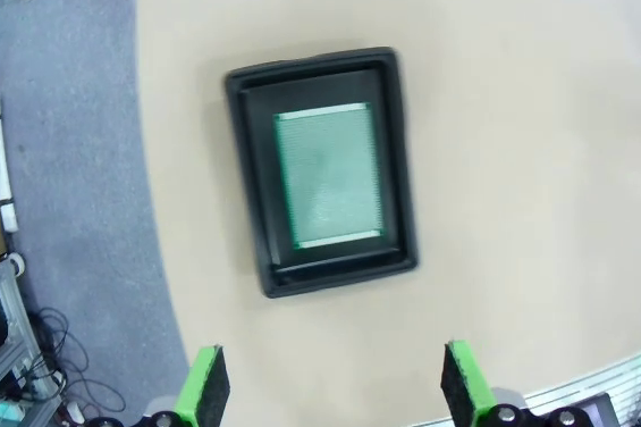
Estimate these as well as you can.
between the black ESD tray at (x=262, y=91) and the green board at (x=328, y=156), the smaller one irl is the green board.
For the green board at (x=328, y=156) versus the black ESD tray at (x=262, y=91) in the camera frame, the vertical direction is down.
